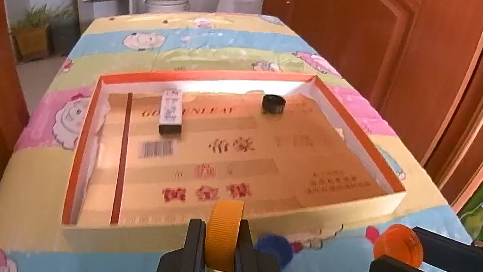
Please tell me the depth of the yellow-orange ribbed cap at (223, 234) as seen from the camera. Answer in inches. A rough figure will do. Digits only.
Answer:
4
